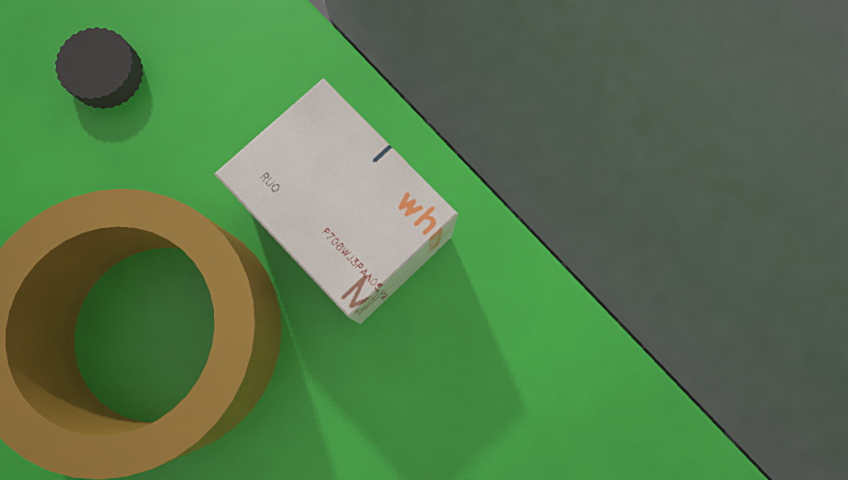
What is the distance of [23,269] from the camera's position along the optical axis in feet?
0.787

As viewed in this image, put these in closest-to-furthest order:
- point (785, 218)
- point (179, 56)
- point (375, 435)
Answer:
point (375, 435), point (179, 56), point (785, 218)

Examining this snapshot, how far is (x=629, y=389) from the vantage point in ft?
0.923

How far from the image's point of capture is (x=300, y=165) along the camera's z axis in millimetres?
245

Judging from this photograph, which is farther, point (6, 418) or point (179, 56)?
point (179, 56)

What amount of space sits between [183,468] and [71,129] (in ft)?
0.533

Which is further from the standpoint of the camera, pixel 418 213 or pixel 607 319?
pixel 607 319

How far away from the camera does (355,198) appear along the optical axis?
0.799ft

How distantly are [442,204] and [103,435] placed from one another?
14.8 centimetres

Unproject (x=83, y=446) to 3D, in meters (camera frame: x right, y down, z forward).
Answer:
(-0.121, 0.073, 0.229)

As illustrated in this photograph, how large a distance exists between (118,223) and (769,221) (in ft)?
1.882

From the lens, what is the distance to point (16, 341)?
242mm

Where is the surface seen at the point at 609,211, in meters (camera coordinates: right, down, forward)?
(0.257, -0.040, 0.895)

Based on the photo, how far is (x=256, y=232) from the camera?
11.50 inches

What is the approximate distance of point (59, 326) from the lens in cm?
27.1

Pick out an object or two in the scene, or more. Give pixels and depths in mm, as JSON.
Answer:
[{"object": "box", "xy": [340, 201], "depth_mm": 243}]

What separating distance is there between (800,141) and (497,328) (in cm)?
35.6

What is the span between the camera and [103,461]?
0.228 meters
